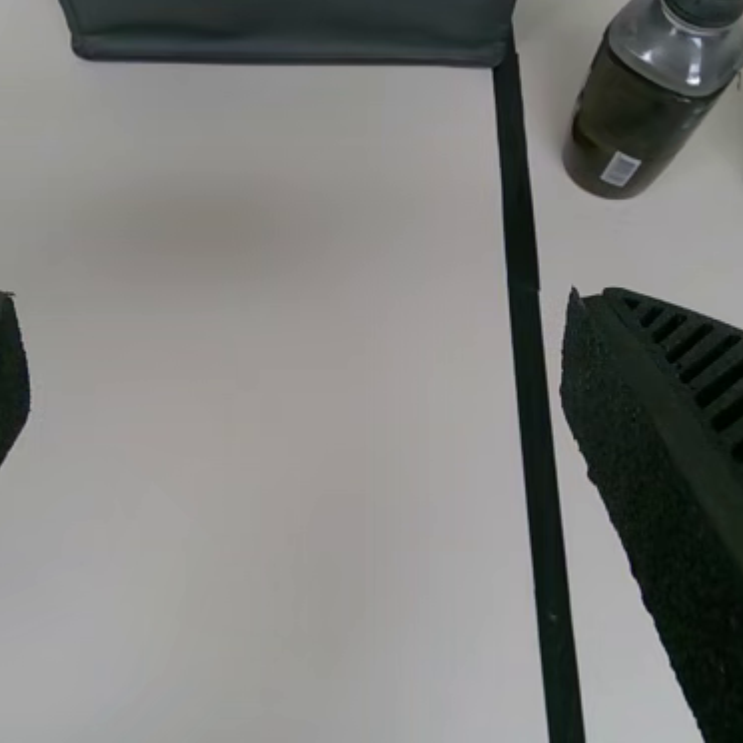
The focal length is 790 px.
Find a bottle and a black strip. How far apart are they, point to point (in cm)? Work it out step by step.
Bottle: pixel (672, 52), depth ~ 38.5 cm
Black strip: pixel (524, 318), depth ~ 46.5 cm
Difference across the image ~ 14.8 cm
Depth difference = 46.5 - 38.5 = 8.0 cm
Total distance = sqrt(difference across the image**2 + depth difference**2) = sqrt(14.8**2 + 8.0**2) = 16.8 cm
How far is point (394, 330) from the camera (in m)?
0.460
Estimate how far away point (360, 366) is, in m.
0.451
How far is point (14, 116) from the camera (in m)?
0.518
